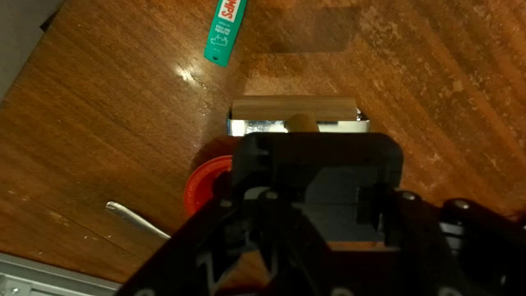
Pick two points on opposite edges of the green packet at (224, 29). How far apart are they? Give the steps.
Physical size: about 3.3 cm
Edge pixels: (211, 25), (236, 33)
Apparent size = sqrt((236 - 211)^2 + (33 - 25)^2) = 26 px
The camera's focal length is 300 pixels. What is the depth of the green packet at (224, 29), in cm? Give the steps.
Distance = focal length * physical size / apparent size = 300 * 3.3 / 26 = 38.1 cm
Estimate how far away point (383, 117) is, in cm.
46.6
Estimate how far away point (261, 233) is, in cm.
11.9
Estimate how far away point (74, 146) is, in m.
0.452
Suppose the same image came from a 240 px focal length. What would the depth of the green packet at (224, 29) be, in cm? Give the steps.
Distance = focal length * physical size / apparent size = 240 * 3.3 / 26 = 30.5 cm
